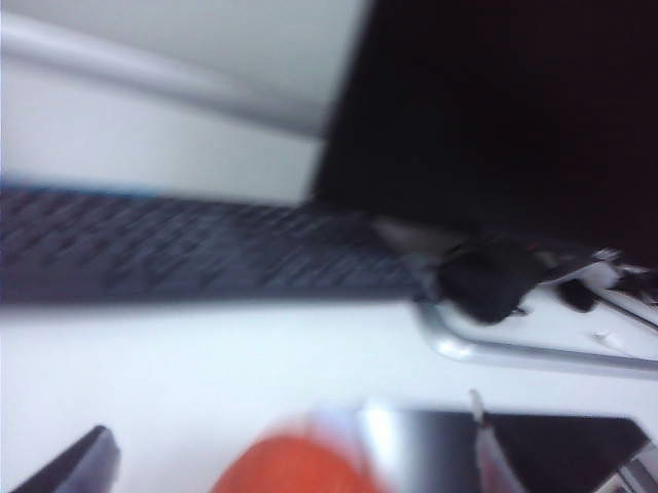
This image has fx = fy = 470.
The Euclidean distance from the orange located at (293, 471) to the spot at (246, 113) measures 368 mm.
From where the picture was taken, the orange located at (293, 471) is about 162 mm away.
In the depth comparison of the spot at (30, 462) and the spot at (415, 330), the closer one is the spot at (30, 462).
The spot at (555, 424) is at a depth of 330 mm.
